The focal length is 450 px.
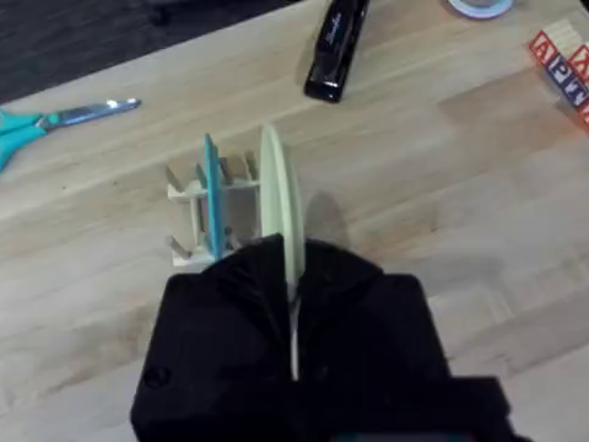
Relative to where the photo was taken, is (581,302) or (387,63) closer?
(581,302)

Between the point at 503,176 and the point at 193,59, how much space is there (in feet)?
1.177

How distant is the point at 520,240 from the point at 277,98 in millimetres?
288

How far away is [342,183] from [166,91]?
8.70 inches

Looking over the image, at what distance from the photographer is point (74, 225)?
452 millimetres

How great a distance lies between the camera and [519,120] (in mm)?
478

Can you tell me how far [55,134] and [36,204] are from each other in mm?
80

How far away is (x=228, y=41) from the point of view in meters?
0.512

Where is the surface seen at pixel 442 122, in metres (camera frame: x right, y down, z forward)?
(0.157, -0.106, 0.479)

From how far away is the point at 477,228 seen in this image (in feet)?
1.461

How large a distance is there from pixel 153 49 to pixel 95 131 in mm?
1177

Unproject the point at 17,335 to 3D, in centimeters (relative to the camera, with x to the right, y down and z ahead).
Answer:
(-26.2, 10.9, 42.2)

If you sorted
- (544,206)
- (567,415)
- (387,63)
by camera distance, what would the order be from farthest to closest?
(387,63), (544,206), (567,415)

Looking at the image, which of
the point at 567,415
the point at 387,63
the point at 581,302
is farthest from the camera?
the point at 387,63

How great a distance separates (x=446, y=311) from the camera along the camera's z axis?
0.423m

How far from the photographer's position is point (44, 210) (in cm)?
45.7

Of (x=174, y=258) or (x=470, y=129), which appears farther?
(x=470, y=129)

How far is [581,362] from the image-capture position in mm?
409

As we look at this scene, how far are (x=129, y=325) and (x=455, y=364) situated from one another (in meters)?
0.304

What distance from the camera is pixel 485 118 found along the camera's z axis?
0.479m

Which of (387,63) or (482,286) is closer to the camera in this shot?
(482,286)

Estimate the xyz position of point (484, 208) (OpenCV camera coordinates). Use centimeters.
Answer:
(18.9, -1.3, 45.1)

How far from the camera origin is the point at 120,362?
1.359 feet
